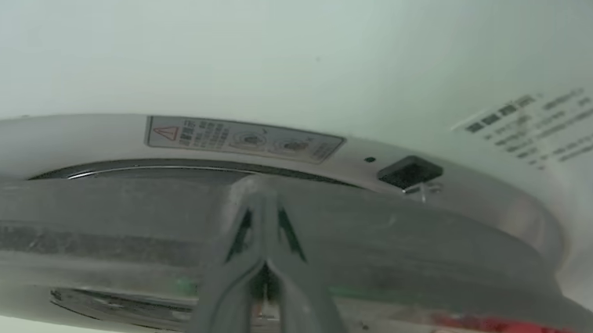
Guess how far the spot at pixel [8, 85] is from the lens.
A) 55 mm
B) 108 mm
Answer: B) 108 mm
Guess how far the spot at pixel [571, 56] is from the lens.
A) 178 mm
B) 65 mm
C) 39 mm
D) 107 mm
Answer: D) 107 mm
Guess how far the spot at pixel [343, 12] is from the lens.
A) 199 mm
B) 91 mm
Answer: B) 91 mm
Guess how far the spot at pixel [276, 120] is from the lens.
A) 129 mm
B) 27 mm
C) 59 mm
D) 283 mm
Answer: A) 129 mm
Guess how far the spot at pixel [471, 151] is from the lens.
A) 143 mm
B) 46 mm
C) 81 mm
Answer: A) 143 mm
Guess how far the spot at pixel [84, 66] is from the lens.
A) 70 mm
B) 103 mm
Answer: B) 103 mm
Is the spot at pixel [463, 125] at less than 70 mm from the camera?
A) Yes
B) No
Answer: B) No
